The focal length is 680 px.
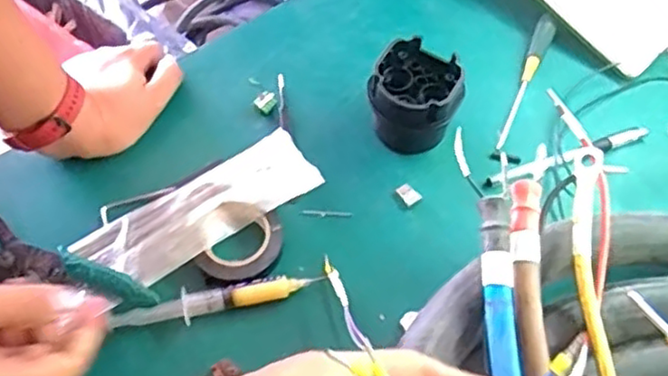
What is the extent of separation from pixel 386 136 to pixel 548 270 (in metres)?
0.177

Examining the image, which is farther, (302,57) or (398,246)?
(302,57)

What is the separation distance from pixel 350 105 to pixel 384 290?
0.568ft

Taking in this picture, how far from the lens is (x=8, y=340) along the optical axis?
0.409 meters

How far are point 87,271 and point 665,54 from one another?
0.539 m

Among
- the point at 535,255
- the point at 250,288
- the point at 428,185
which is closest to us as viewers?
the point at 535,255

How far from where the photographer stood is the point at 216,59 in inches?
25.03

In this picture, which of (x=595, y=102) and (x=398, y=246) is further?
(x=595, y=102)

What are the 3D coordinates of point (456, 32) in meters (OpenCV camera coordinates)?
(0.117, -0.148, 0.648)

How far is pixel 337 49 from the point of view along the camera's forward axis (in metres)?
0.645

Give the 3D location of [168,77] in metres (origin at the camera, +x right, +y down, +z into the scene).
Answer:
(-0.144, -0.097, 0.595)

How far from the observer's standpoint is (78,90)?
0.537 meters

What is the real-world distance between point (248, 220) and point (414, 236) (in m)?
0.135

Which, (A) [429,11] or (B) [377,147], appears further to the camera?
(A) [429,11]

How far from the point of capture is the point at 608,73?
624 millimetres

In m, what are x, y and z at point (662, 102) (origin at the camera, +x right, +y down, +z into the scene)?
(0.294, -0.077, 0.612)

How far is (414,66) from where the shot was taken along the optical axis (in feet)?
1.831

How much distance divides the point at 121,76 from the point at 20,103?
0.089m

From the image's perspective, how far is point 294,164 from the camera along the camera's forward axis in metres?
0.546

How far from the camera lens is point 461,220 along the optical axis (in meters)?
0.559

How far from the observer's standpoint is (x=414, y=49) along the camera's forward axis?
553 millimetres

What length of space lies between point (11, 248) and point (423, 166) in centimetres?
33.6

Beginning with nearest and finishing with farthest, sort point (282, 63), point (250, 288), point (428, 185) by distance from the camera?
point (250, 288), point (428, 185), point (282, 63)
